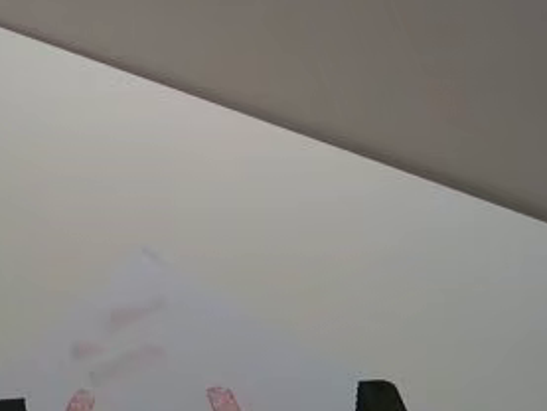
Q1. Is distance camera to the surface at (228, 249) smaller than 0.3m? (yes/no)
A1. no

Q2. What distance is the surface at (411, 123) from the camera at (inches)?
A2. 21.8in

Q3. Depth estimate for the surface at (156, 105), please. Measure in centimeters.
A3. 59.5cm

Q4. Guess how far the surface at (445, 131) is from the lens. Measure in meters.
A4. 0.543m

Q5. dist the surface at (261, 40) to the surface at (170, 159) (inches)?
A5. 4.9in

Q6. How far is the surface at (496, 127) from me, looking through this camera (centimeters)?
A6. 52.2cm

